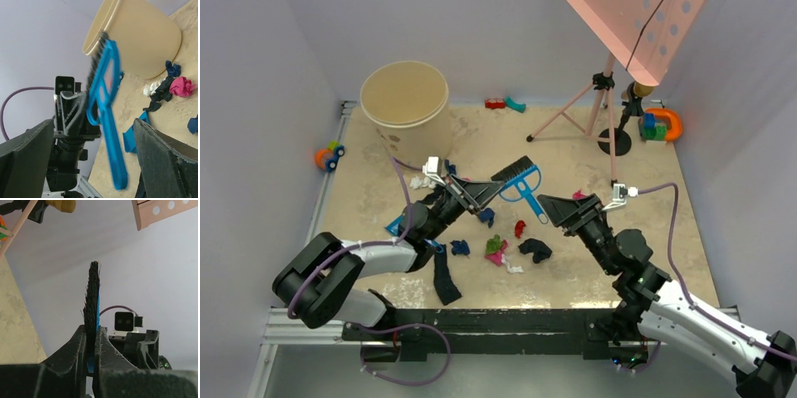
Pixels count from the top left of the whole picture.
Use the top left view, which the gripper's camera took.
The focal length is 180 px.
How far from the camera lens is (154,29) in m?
0.505

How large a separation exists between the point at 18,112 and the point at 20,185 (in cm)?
72.3

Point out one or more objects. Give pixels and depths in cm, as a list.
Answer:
- blue handle (114, 152): 15.7 cm

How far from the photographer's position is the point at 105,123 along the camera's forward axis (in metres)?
0.179

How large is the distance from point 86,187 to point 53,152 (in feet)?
1.485

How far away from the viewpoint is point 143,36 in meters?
0.501

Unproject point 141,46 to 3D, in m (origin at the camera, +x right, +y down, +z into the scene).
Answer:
(0.121, -0.148, 0.513)

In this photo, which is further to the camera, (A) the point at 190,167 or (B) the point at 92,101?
(B) the point at 92,101

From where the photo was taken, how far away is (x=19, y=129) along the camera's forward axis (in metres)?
0.736

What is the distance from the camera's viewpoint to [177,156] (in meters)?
0.079

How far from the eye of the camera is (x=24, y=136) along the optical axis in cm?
10.2

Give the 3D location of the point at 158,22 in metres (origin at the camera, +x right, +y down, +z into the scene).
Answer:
(0.167, -0.218, 0.511)

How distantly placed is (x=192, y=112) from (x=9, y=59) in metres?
0.713

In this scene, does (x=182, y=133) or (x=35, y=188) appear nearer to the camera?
(x=35, y=188)

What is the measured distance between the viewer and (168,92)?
0.496 meters

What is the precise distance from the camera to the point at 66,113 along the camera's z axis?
300 mm

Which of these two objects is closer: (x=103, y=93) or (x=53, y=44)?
(x=103, y=93)

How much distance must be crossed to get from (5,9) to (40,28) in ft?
0.527
